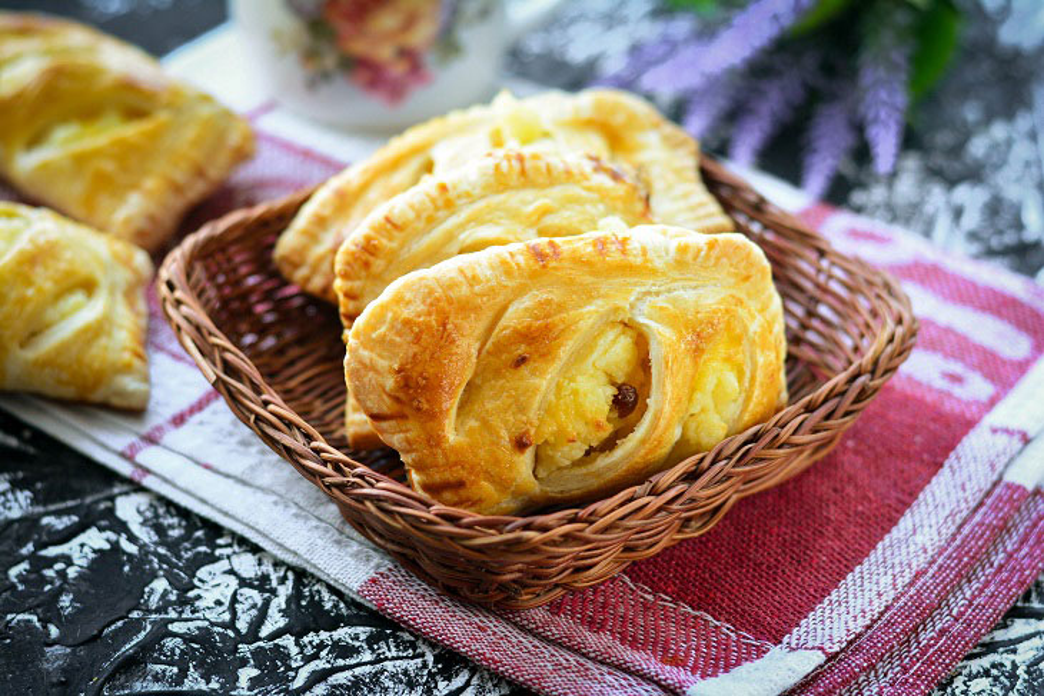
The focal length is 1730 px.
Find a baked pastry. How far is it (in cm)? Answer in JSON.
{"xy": [494, 132], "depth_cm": 49.7}
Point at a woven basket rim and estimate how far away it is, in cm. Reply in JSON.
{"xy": [425, 505], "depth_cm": 41.1}
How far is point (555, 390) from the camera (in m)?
0.43
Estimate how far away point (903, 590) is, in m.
0.45
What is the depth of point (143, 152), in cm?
56.7
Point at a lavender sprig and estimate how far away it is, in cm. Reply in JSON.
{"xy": [885, 87], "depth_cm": 60.6}
